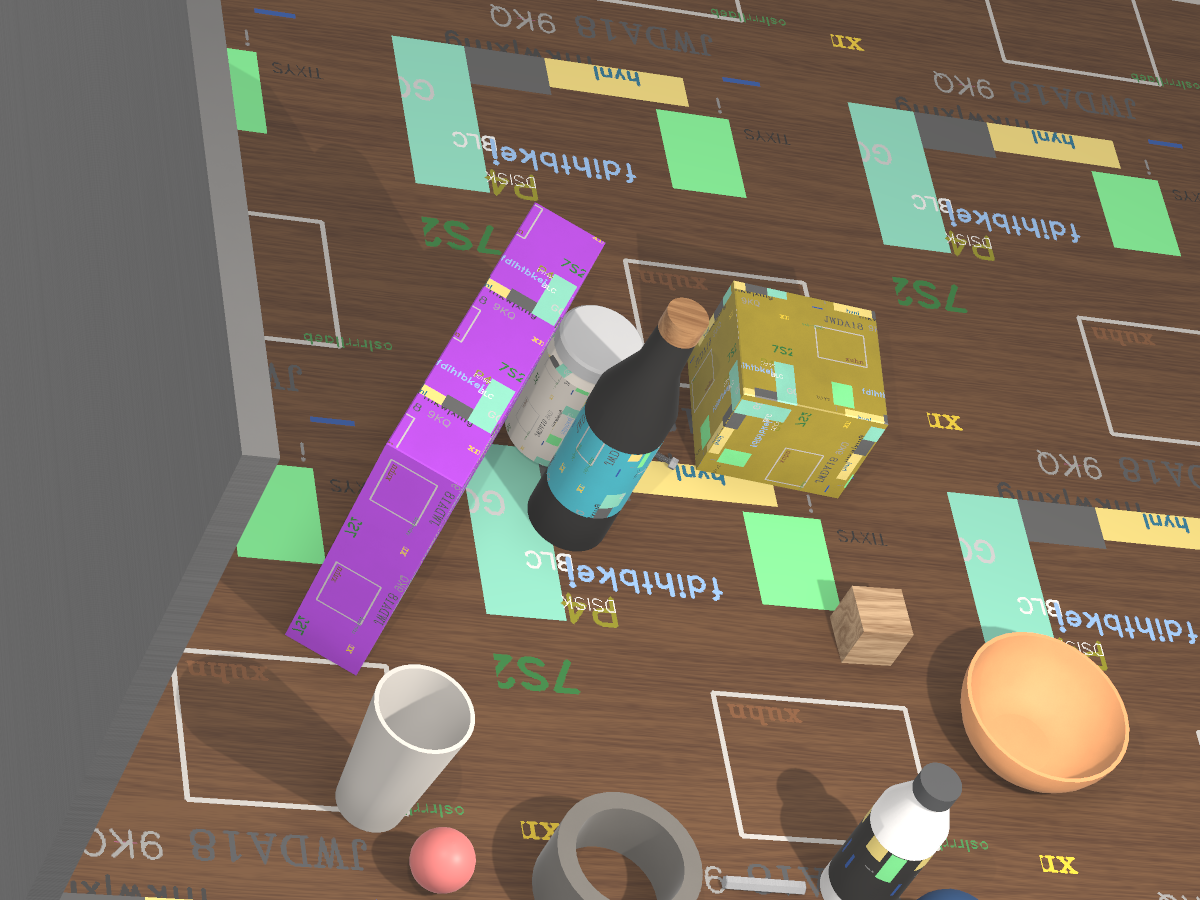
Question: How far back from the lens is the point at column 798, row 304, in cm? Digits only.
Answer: 282

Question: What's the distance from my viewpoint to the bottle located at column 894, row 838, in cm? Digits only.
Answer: 253

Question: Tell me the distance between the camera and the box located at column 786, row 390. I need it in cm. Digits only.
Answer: 276

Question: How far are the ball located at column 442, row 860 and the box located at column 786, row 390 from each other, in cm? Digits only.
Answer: 48

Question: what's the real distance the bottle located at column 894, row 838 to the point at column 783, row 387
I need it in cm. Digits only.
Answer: 38

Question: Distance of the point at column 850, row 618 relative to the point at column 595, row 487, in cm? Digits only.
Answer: 22

